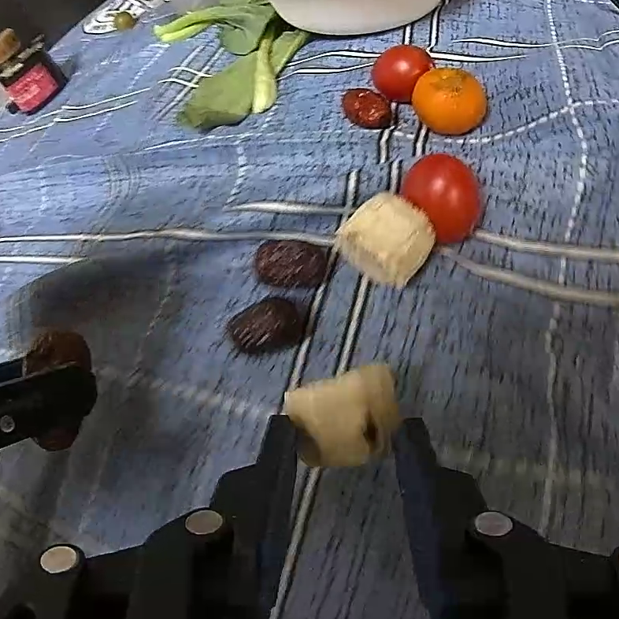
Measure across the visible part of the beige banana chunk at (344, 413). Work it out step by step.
Physical size ≈ 2.5 cm
Edge pixels: (333, 377), (360, 464)
Size in pixels = √((360 - 333)² + (464 - 377)²) = 91 px
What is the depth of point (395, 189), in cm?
18.8
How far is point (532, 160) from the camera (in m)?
0.169
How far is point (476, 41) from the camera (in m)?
0.232
